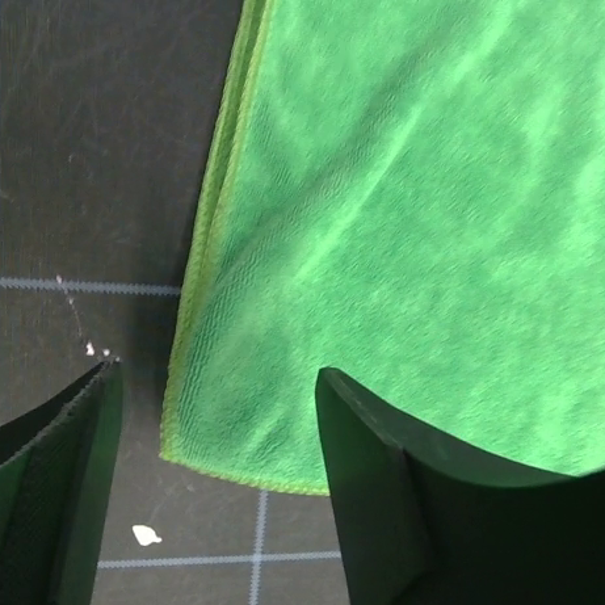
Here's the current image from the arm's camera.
(1) Left/right offset of the green towel at (423, 213) with respect to the end effector? I need it in inches. Use signs: + is right.
Solution: 3.0
(2) tcp to the green towel at (423, 213) along the approach axis, how far
I need it in inches.
Solution: 2.8
